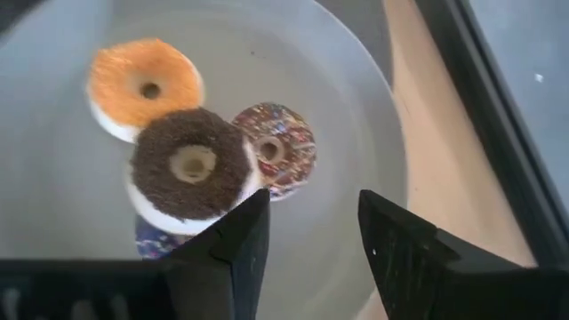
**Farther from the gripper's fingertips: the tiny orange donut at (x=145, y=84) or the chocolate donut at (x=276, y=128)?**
tiny orange donut

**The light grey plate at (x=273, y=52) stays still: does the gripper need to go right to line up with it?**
nope

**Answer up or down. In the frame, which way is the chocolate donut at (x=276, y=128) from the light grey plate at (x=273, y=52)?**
down

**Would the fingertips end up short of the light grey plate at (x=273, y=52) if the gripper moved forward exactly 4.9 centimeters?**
yep

